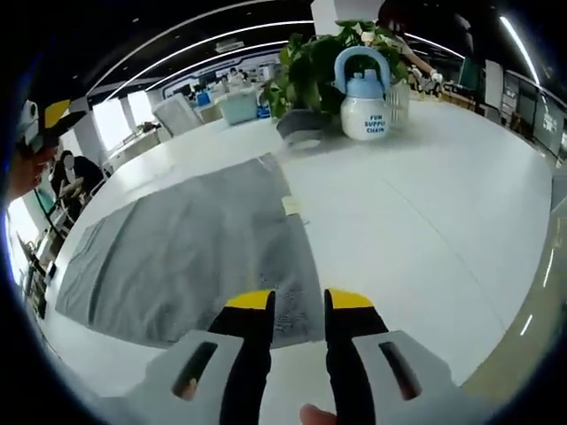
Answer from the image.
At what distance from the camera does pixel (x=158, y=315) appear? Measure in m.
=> The depth is 0.138 metres.
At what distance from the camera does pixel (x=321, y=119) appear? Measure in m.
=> The depth is 0.341 metres.
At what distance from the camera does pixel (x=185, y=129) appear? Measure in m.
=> The depth is 1.097 metres.
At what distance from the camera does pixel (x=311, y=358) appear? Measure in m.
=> The depth is 0.106 metres.
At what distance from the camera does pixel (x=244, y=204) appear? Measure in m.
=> The depth is 0.265 metres.
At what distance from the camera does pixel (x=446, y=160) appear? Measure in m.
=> The depth is 0.277 metres.
